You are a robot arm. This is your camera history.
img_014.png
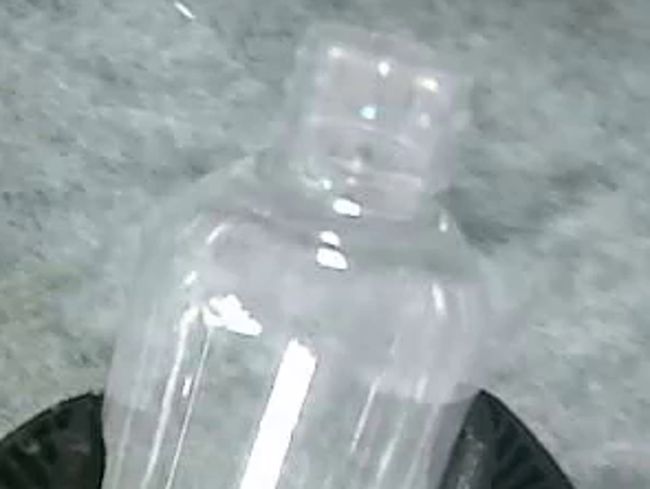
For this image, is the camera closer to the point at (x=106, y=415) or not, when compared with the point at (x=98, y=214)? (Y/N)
Y
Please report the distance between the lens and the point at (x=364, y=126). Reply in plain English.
The point at (x=364, y=126) sits about 6.4 in away.
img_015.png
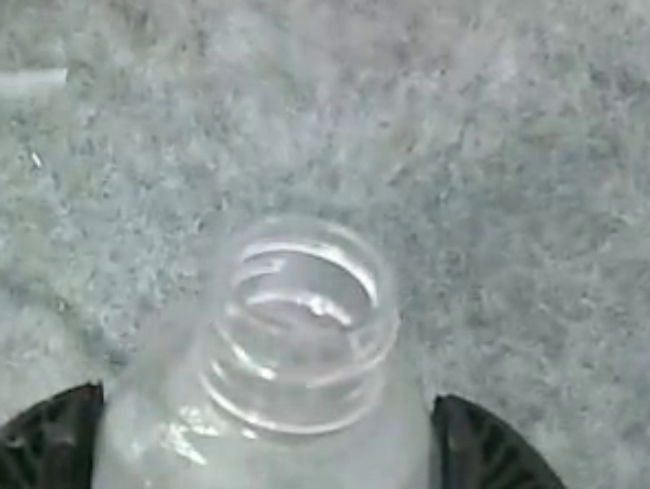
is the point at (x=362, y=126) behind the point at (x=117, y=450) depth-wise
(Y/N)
Y
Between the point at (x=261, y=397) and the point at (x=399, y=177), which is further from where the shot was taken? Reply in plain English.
The point at (x=399, y=177) is more distant.
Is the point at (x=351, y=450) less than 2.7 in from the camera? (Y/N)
N
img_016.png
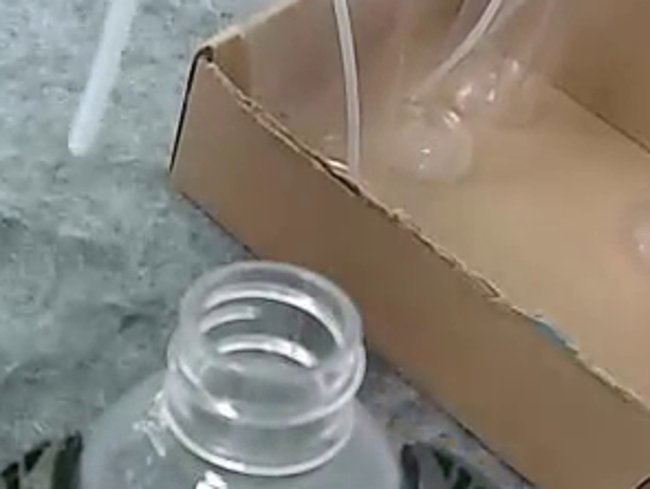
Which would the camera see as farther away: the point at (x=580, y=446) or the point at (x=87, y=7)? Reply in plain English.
My answer is the point at (x=87, y=7).
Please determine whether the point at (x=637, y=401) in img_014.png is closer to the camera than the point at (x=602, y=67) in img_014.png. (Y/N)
N
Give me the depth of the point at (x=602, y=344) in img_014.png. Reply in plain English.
The point at (x=602, y=344) in img_014.png sits about 7.7 in away.
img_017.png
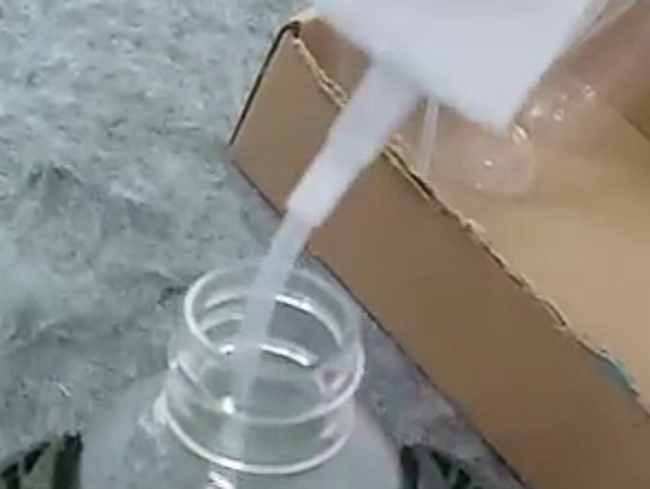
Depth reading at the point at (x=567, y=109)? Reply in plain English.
About 16.2 in.
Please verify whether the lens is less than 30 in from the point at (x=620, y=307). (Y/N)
Y
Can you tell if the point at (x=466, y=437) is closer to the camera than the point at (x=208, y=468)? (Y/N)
N
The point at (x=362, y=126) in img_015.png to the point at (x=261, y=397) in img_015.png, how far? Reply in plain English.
approx 3.8 in
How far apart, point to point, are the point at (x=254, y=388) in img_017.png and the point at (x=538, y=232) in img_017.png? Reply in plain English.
Straight line: 10.4 in.
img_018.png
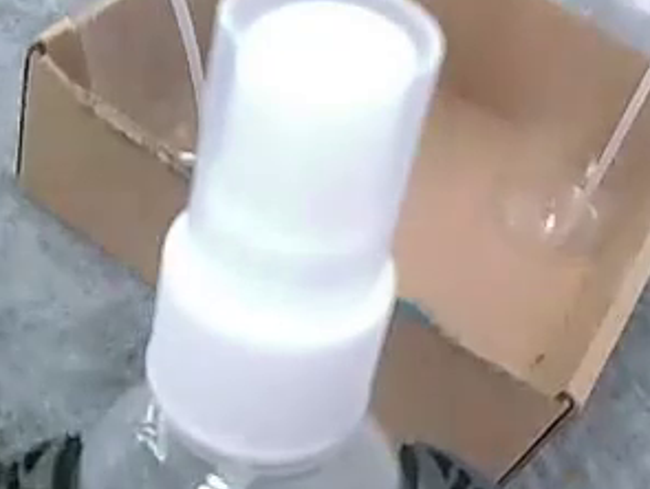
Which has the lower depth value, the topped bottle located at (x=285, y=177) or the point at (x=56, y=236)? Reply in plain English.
The topped bottle located at (x=285, y=177).
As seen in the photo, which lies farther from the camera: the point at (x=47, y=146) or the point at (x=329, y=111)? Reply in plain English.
The point at (x=47, y=146), by depth.
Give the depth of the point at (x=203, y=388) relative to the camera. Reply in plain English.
Its depth is about 3.9 in.
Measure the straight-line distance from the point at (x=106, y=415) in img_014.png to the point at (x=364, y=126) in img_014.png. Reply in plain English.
2.5 in
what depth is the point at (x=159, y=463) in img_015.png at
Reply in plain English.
Close to 4.9 in.
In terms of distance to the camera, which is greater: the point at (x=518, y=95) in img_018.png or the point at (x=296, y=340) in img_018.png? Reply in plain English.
The point at (x=518, y=95) in img_018.png lies farther out.
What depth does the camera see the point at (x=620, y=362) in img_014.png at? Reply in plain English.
7.8 in from the camera.
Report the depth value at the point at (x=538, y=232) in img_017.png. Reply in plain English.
It's roughly 14.9 in from the lens.
